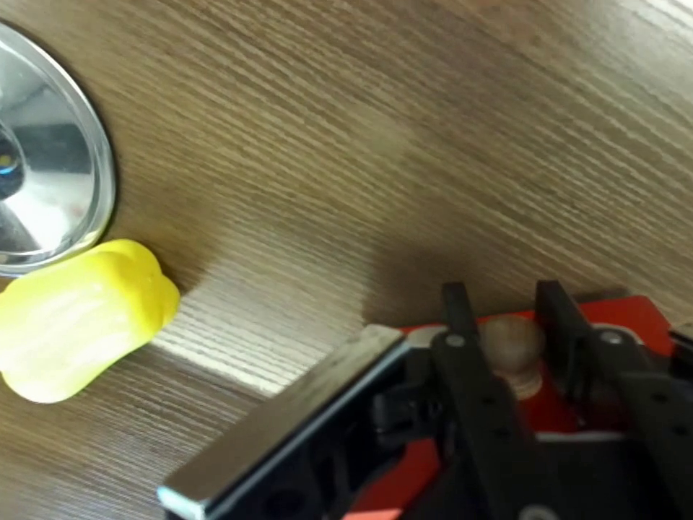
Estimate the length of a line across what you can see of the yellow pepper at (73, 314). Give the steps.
Real size: about 4.1 cm
Opposite edges: (41, 269), (109, 366)
Size in pixels = sqrt((109 - 41)^2 + (366 - 269)^2) = 118 px
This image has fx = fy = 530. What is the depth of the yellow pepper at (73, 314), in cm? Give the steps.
Distance from the camera = focal length * real size / size in pixels = 530 * 4.1 / 118 = 18.4 cm
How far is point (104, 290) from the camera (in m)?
0.183
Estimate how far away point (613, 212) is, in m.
0.200
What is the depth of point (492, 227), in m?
0.204
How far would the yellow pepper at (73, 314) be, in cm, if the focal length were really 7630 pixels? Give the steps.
Distance from the camera = focal length * real size / size in pixels = 7630 * 4.1 / 118 = 265.1 cm
